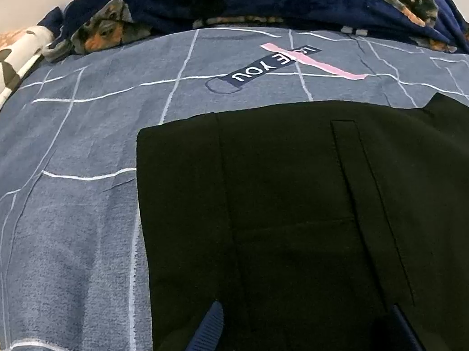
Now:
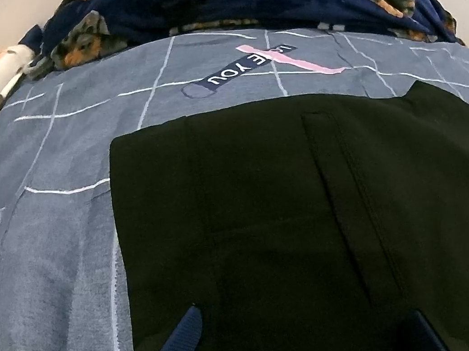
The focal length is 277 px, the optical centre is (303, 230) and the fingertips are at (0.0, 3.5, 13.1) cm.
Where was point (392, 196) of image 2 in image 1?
[410, 207]
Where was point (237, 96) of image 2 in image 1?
[262, 95]
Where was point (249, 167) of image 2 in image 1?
[277, 169]
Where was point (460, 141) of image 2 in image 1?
out of view
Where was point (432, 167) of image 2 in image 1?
[448, 181]
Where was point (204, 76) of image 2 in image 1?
[228, 71]
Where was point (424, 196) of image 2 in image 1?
[439, 209]
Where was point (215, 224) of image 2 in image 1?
[240, 222]
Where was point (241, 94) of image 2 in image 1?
[266, 93]
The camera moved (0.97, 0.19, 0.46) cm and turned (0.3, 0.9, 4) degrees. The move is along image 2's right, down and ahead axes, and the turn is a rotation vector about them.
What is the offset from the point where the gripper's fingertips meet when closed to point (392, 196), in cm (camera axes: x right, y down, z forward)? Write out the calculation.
Match in image 1: (410, 207)
Lens distortion: too large to triangulate
Depth ≈ 14.0 cm
Right of the camera ≈ 4.7 cm
Down from the camera ≈ -1.8 cm
Offset = (right, down, depth) - fingertips = (4.7, -1.8, 14.0) - (0.0, 3.5, 13.1) = (4.7, -5.3, 0.9) cm
Between the fingers? no
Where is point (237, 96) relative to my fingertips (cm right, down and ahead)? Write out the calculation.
Match in image 1: (262, 95)
Lens distortion: too large to triangulate
Depth ≈ 21.7 cm
Right of the camera ≈ -5.8 cm
Down from the camera ≈ -11.7 cm
Offset = (right, down, depth) - fingertips = (-5.8, -11.7, 21.7) - (0.0, 3.5, 13.1) = (-5.8, -15.2, 8.6) cm
Between the fingers? no
